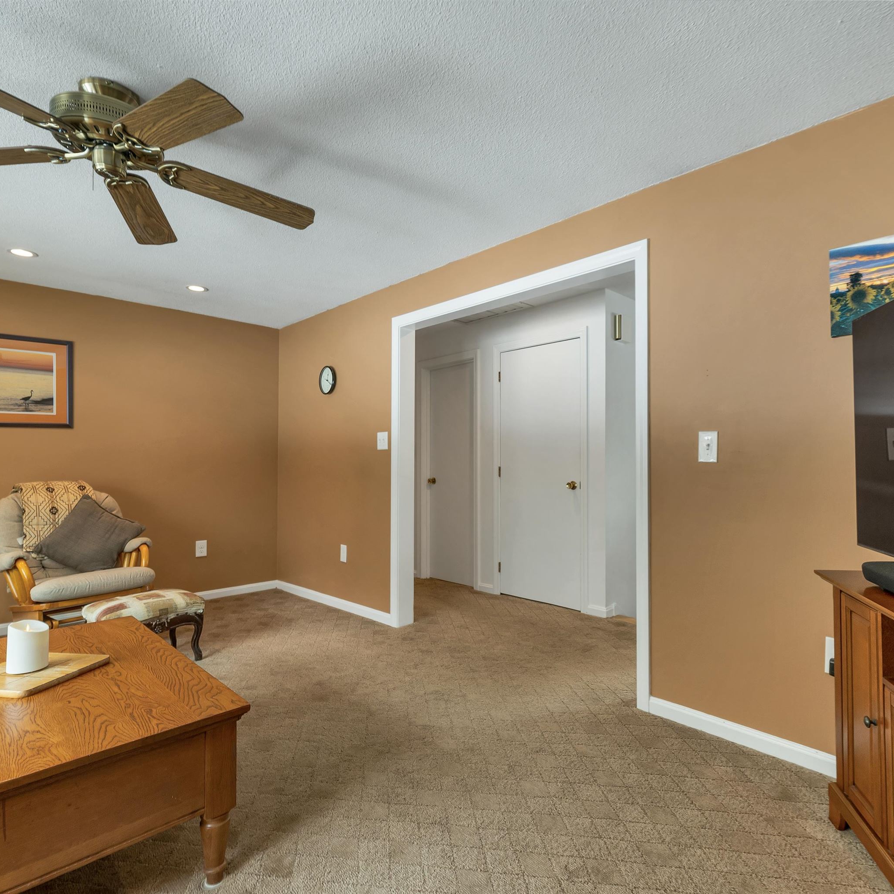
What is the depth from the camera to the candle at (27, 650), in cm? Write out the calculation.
Opposite edges: (26, 619), (26, 673)
Physical span across the line of sight ≈ 16.8 cm
Span in the image = 673 - 619 = 54 px
Focal length ≈ 520 px
Distance = focal length × physical span / span in the image = 520 × 16.8 / 54 = 161.8 cm
